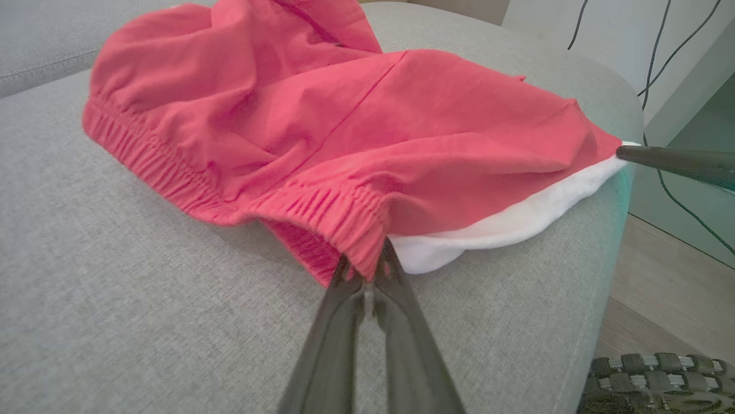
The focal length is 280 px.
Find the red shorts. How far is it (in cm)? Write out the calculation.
Location: (344, 132)
Opposite edges: (108, 38), (536, 232)
Apparent span = √((536 - 108)² + (232 - 38)²) = 470 px
True span ≈ 23.8 cm
Distance = focal length · true span / apparent span = 280 · 23.8 / 470 = 14.2 cm
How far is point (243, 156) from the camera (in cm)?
13.3
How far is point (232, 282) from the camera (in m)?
0.12
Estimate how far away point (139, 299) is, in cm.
11.4
